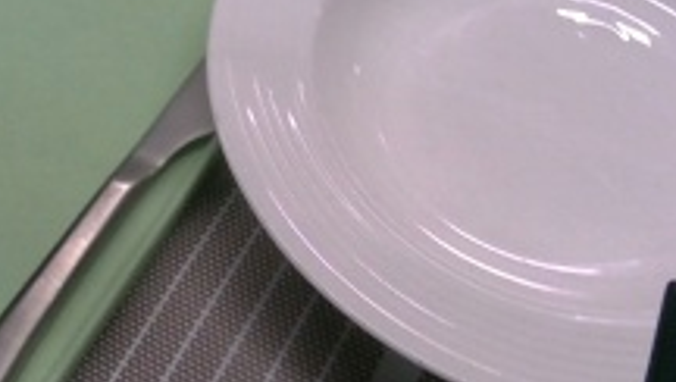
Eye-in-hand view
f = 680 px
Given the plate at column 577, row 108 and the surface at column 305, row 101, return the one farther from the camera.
The plate at column 577, row 108.
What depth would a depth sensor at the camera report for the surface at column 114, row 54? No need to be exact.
24 centimetres.
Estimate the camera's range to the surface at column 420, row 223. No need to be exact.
21 centimetres.
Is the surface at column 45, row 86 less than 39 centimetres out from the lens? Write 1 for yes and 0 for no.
1
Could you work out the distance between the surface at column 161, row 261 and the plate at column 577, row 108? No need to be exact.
14 centimetres.
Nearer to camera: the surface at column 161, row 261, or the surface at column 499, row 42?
The surface at column 161, row 261.
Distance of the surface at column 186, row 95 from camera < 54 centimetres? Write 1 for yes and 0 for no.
1
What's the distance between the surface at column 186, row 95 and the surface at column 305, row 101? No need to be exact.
5 centimetres.
